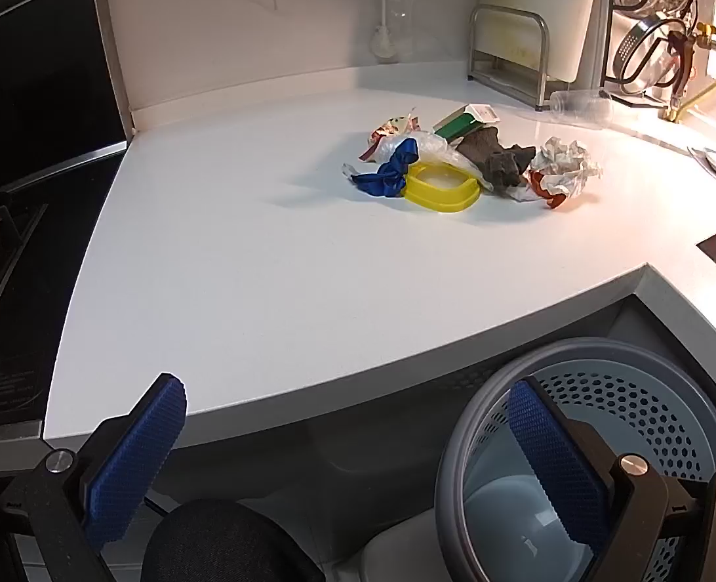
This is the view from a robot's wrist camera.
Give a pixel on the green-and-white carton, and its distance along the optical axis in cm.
x=466, y=120, 35.8 cm

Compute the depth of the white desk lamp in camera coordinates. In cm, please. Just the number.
White desk lamp not visible

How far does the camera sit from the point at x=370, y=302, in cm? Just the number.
27.3

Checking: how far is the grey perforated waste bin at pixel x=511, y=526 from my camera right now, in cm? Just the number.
41.4

